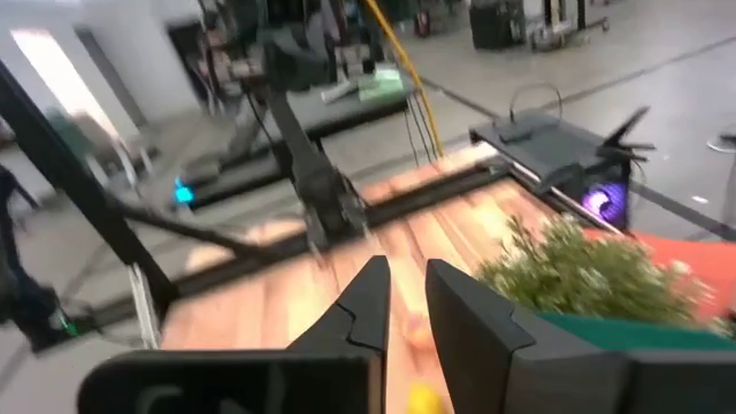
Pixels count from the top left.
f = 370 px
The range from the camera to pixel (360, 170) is 3.018 m.
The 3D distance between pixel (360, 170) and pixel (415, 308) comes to 2.522 m.
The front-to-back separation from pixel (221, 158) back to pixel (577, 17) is 3.295 m.
